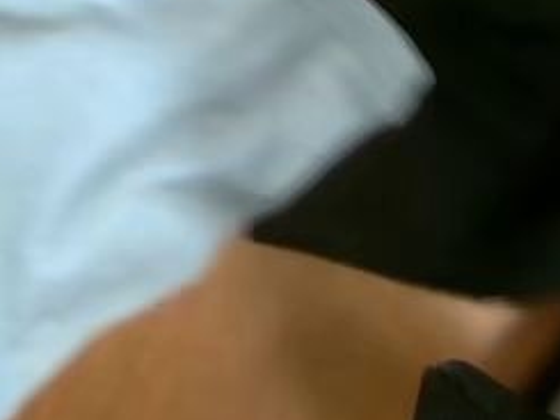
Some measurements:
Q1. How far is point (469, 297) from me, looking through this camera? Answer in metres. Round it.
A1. 0.30 metres.

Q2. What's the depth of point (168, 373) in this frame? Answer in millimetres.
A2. 314 millimetres.

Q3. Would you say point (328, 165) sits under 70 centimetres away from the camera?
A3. Yes.

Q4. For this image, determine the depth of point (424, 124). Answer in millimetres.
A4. 284 millimetres.

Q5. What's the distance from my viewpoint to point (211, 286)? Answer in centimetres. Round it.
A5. 30 centimetres.

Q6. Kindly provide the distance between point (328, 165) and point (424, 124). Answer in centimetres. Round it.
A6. 4 centimetres.

